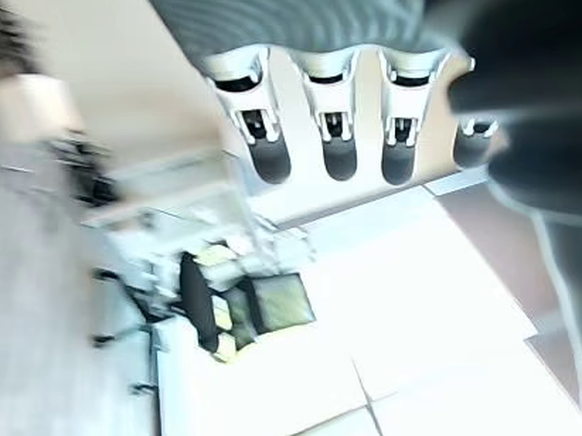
Operator: Compare pixel <322, 40> with pixel <562, 196>: which one is closer to the camera?
Robot: pixel <562, 196>
Operator: Find the depth of pixel <510, 79>. (Unit: mm) Leave out the unit.
Robot: 60
Operator: Which is the far one, pixel <285, 170> or pixel <513, 184>?
Robot: pixel <285, 170>
